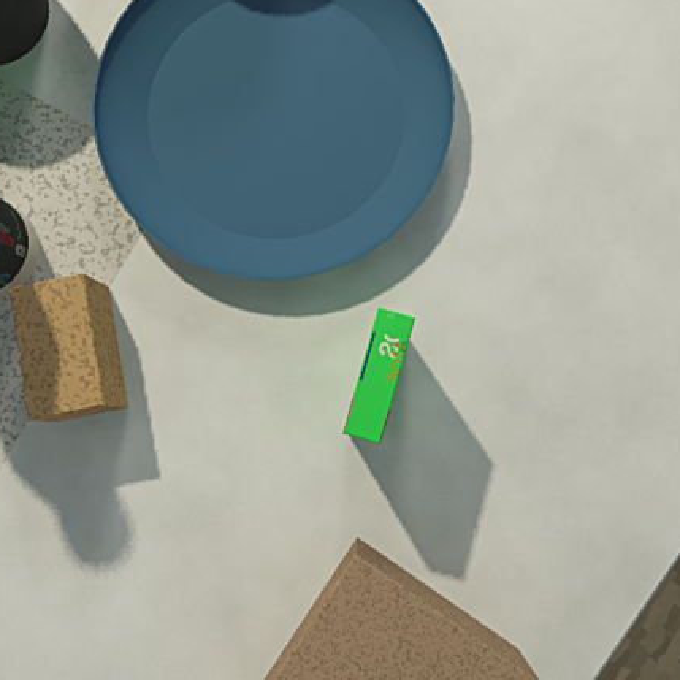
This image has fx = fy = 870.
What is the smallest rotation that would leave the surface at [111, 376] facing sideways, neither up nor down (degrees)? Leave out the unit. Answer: 0
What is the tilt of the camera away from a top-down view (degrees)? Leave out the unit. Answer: 6
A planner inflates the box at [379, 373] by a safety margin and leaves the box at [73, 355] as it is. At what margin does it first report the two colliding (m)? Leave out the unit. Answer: 0.114
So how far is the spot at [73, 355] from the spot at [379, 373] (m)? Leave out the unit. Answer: 0.150
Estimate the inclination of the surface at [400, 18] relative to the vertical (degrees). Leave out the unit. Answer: 59
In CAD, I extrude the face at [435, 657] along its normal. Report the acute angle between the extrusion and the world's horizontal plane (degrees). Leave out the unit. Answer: 90
